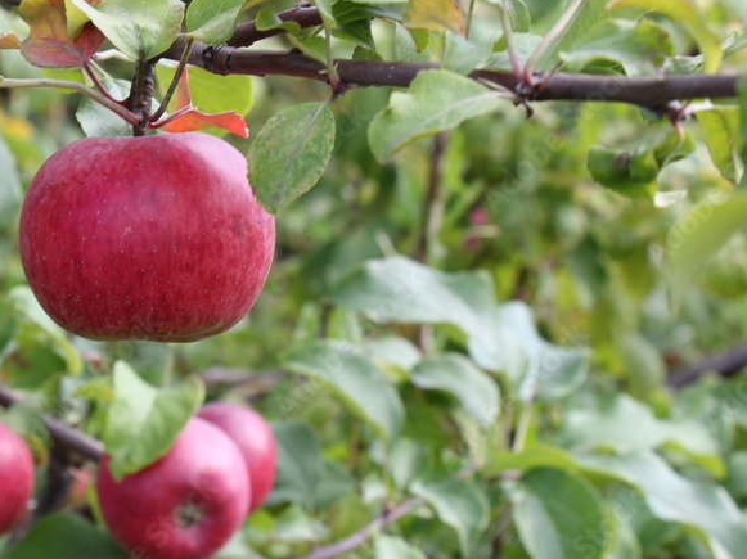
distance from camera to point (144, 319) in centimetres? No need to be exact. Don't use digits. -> forty-five centimetres
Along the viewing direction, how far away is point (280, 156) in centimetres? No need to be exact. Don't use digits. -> forty-two centimetres
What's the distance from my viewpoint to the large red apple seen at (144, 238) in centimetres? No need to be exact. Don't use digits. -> forty-three centimetres
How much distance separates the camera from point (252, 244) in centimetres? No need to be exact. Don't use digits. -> forty-five centimetres
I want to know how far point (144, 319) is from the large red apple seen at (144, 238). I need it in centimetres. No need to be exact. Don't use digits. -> three centimetres
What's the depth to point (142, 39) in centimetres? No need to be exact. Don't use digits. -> forty-one centimetres
